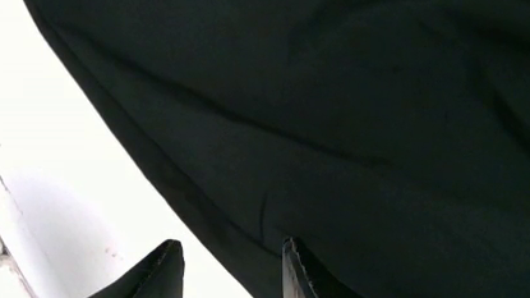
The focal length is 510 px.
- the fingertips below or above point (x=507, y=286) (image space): above
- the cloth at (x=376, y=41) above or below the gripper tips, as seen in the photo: above
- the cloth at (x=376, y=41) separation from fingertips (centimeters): 13.9
